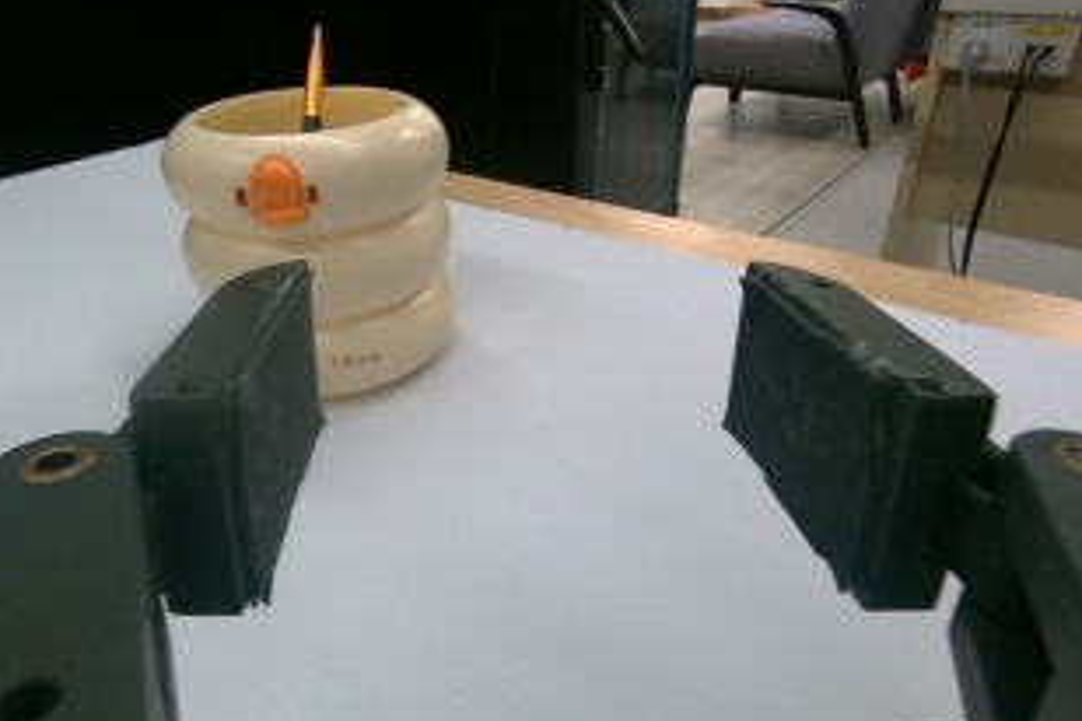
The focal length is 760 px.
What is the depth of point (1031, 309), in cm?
37.3
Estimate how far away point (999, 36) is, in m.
1.192
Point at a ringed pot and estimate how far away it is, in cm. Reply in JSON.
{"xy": [309, 232], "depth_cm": 25.1}
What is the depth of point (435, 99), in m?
1.547
